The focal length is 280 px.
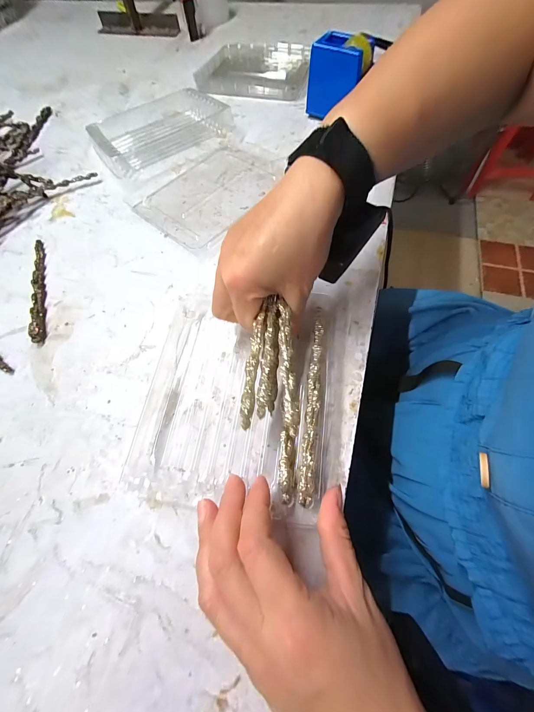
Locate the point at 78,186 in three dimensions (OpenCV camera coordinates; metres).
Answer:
(-0.257, -0.231, 0.382)

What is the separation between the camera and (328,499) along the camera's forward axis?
0.574 feet

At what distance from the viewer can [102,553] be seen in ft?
0.641

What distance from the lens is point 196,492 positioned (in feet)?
0.680

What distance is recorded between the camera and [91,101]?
0.497 m

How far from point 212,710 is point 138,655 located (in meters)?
0.052

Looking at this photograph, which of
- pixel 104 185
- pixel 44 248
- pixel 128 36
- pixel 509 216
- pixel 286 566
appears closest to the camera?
pixel 286 566

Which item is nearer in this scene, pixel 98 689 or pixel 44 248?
pixel 98 689

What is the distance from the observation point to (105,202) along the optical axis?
36.9 centimetres

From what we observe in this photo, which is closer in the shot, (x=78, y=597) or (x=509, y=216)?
(x=78, y=597)

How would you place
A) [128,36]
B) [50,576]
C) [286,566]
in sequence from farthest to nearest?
[128,36] → [50,576] → [286,566]

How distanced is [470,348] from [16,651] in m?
0.436

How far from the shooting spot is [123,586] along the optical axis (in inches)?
7.36

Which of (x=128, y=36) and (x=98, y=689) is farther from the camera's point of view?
(x=128, y=36)

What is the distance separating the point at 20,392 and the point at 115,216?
23.4 centimetres

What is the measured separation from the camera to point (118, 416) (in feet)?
0.783

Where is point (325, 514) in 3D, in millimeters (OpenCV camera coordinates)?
(36, 96, 171)

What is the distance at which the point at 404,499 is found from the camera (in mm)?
268

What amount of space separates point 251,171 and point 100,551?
1.433 feet

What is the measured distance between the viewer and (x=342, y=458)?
0.212 metres

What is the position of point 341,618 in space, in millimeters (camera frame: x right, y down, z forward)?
(36, 125, 134)

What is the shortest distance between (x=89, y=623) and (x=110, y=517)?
5.9 cm

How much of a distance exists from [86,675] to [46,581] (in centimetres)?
6.1
